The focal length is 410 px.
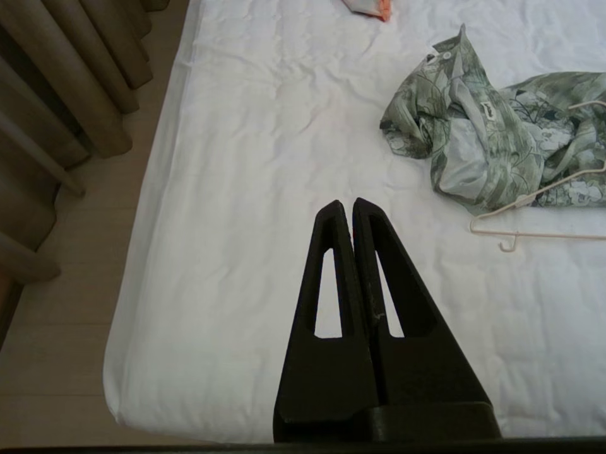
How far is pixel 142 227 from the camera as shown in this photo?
66.5cm

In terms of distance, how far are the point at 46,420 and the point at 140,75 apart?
4.174ft

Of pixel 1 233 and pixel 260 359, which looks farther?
pixel 1 233

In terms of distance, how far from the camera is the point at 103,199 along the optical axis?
1.540m

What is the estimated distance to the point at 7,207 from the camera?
1.282 m

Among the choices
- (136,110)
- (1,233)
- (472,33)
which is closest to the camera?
(472,33)

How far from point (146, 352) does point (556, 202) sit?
2.074 feet

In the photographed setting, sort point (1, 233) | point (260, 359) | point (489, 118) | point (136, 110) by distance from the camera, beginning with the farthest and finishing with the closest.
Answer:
1. point (136, 110)
2. point (1, 233)
3. point (489, 118)
4. point (260, 359)

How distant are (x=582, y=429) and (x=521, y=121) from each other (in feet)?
1.455

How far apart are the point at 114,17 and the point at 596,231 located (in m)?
1.615

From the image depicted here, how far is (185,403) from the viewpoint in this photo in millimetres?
535

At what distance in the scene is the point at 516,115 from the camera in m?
0.636

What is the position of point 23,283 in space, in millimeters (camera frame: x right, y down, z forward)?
(-962, 196, 1408)

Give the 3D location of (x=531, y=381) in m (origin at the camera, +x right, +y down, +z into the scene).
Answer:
(0.288, 0.194, 0.497)

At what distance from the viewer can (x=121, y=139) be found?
5.009ft

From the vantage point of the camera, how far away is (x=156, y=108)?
1.728 meters

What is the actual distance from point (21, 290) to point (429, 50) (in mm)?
1471

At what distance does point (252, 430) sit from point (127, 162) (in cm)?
137.8

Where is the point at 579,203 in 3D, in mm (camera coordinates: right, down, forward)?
(406, -34, 582)

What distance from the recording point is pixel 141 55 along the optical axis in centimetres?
164.2

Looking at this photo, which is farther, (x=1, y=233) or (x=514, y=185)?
(x=1, y=233)

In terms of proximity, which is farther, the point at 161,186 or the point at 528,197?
the point at 161,186

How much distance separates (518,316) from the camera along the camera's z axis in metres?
0.535
